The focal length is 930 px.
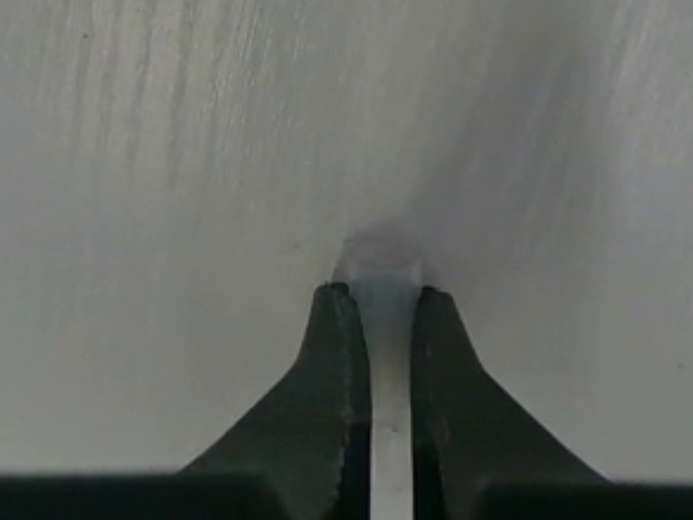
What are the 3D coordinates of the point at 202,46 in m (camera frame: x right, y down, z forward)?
(-0.022, -0.032, 0.140)

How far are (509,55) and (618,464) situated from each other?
0.072m

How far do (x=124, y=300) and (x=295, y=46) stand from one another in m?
0.052

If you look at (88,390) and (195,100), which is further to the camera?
(88,390)

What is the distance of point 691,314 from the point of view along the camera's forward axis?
0.482 ft

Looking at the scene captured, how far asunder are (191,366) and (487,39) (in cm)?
7.3

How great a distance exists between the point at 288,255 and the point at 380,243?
0.015 meters

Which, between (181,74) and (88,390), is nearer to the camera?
(181,74)

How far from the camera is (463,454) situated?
8.3cm

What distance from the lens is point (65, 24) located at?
14.2 centimetres

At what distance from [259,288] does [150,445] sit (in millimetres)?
37

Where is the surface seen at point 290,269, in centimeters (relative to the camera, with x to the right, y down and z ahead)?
(-0.9, 0.1, 15.2)

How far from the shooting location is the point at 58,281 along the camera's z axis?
0.516 ft

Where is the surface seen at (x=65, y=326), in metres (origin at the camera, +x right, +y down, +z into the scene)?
(-0.047, 0.011, 0.160)

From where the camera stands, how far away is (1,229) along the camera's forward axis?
155 millimetres

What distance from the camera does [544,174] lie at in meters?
0.141

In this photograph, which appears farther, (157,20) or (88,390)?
(88,390)

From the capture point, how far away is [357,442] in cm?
9.0

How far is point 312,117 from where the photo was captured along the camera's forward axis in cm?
14.2

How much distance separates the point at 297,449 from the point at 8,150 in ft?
0.287

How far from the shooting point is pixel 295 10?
0.137 metres
